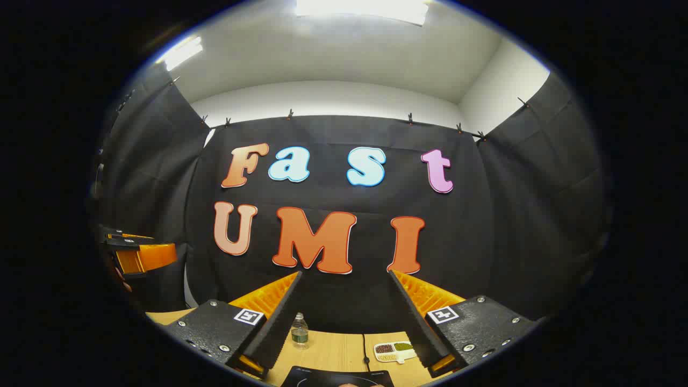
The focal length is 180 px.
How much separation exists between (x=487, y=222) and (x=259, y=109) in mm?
2384

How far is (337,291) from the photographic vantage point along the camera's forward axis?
0.623 meters

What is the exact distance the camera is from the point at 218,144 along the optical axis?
882mm

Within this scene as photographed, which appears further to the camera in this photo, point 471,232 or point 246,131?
point 246,131

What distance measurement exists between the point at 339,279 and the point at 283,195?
0.490m

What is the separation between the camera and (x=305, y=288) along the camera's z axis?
62.3 centimetres

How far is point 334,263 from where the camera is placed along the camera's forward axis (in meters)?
0.659

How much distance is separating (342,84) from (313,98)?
49.0 centimetres

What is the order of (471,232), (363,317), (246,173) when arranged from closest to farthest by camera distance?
(363,317), (471,232), (246,173)

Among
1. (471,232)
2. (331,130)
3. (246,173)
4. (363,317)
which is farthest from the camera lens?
(331,130)

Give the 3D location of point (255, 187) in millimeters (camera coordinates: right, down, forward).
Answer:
(-445, -54, 774)

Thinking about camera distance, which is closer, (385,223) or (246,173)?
(385,223)

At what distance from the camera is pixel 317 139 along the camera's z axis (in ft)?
2.959

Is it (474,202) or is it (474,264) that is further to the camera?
(474,202)

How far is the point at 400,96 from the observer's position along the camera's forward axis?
5.743 ft

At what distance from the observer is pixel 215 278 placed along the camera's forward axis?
1.995ft

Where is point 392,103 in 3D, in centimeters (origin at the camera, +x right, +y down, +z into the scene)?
(56.3, -125.8, 169.4)

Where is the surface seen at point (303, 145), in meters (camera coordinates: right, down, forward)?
(-0.227, -0.320, 0.884)

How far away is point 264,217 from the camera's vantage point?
71.7 cm

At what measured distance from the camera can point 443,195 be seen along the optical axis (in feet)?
2.506

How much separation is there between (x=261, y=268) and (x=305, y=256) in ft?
0.730

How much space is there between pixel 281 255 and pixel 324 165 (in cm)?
51.7

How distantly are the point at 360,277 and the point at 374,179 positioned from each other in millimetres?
501
